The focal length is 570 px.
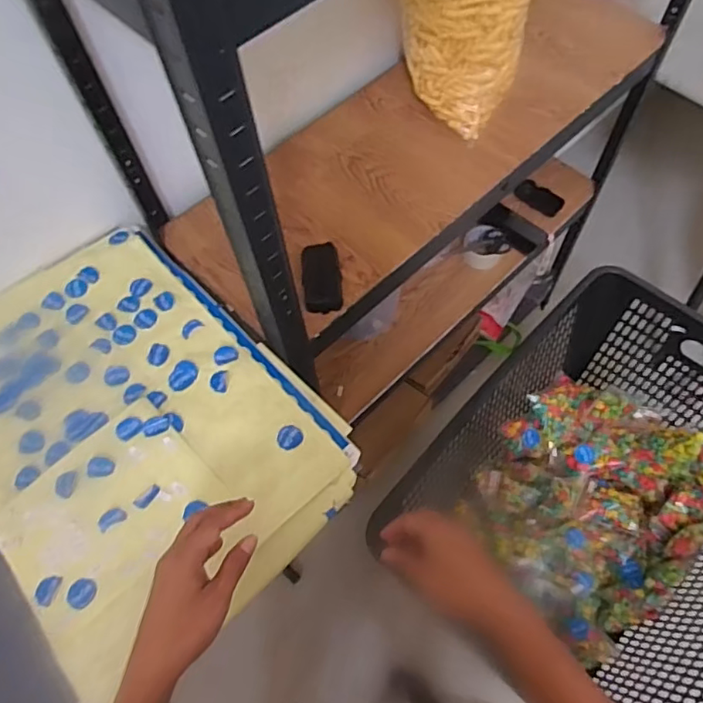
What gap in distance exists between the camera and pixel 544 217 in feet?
4.194

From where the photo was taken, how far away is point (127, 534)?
595 millimetres

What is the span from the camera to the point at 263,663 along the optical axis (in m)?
1.326

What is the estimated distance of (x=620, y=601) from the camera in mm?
837

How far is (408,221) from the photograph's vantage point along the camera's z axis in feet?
2.764

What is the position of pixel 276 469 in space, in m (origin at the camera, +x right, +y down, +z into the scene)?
(-0.083, 0.132, 0.629)

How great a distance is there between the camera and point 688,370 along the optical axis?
0.865 m

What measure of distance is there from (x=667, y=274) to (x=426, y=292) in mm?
1011

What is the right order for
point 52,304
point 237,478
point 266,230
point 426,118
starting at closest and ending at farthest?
1. point 266,230
2. point 237,478
3. point 52,304
4. point 426,118

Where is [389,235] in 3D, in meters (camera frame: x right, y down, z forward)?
(0.056, -0.167, 0.834)

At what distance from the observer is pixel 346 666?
1.364 m

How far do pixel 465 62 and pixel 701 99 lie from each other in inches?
21.43

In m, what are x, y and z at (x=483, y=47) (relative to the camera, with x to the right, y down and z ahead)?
(0.186, -0.423, 0.816)

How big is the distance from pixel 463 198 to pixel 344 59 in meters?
0.322

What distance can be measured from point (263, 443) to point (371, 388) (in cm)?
50.7

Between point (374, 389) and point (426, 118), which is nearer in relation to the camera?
point (426, 118)

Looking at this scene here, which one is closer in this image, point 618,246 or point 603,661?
point 603,661

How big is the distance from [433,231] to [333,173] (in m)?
0.188

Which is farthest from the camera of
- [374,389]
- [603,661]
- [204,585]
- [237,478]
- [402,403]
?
[402,403]

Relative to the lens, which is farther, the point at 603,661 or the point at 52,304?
the point at 603,661

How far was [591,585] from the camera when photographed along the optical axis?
34.33 inches

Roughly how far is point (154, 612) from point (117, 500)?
0.202 metres

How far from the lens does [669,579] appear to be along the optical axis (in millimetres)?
806
